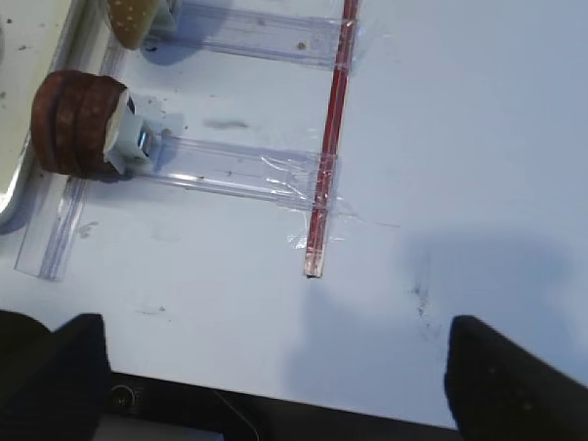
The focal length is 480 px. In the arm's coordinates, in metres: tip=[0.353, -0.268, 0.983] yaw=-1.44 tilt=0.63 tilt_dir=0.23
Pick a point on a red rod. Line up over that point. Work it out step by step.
Red rod: pixel (329, 146)
Spot straight below the gripper: (296, 346)
Error right in the picture ~ 0.024 m
Error up in the picture ~ 0.136 m
Picture right, in the arm's axes = (cos(yaw), sin(yaw)) = (cos(-1.44), sin(-1.44)) = (0.130, -0.991)
Picture up, in the arm's axes = (-sin(yaw), cos(yaw)) = (0.991, 0.130)
Move = error right * picture right + error up * picture up = 0.024 * (0.130, -0.991) + 0.136 * (0.991, 0.130) = (0.138, -0.006) m
Target = tip + move = (0.353, -0.268) + (0.138, -0.006) = (0.491, -0.274) m
Length of the move = sqrt(0.138**2 + (-0.006)**2) = 0.138 m
Lined up already (within 0.02 m)? 0.138 >= 0.02, so no
